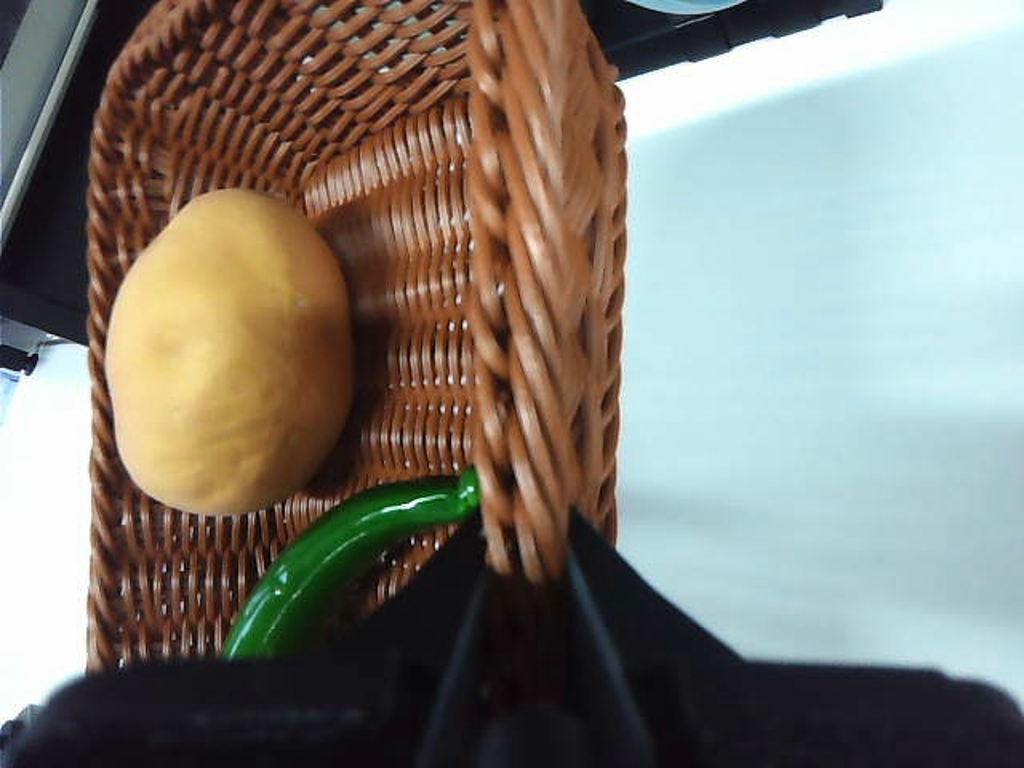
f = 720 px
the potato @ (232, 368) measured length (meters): 0.089
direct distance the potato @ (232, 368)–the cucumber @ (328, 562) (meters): 0.054
